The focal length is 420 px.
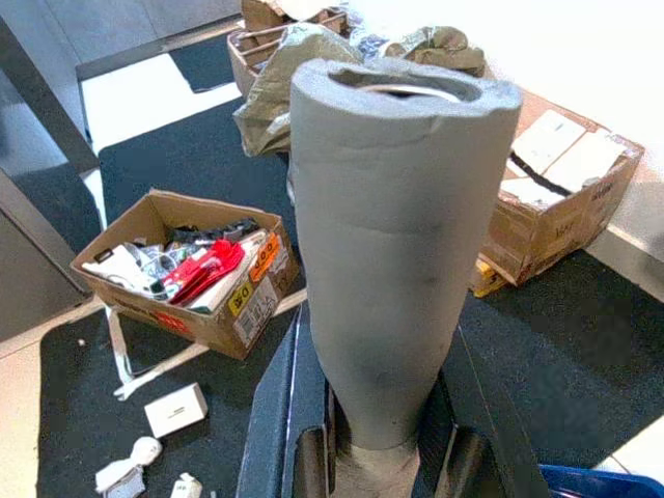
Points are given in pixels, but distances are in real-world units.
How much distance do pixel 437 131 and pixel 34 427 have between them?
3.888ft

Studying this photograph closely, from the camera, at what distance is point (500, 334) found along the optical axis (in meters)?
0.90

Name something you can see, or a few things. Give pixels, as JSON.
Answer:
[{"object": "grey foam grip", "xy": [399, 260]}]

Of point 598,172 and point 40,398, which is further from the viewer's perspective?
point 40,398

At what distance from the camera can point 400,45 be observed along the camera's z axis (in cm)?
95.9

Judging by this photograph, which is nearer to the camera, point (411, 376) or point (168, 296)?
point (411, 376)

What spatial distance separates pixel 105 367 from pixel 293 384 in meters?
1.13

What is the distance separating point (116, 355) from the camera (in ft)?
3.41

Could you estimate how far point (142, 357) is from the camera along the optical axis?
1021 mm

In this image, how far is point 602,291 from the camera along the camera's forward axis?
0.93 meters

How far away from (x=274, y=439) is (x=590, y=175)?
0.93m

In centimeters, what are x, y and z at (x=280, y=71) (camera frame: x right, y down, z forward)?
(-12.1, -41.2, 99.2)

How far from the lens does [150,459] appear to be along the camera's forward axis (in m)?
0.82

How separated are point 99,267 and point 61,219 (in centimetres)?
17.1

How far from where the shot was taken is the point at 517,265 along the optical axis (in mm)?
849

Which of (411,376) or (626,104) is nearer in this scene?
(411,376)

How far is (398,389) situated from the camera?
7.4 cm

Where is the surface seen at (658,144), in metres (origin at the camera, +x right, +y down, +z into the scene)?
(0.606, -0.186, 0.774)
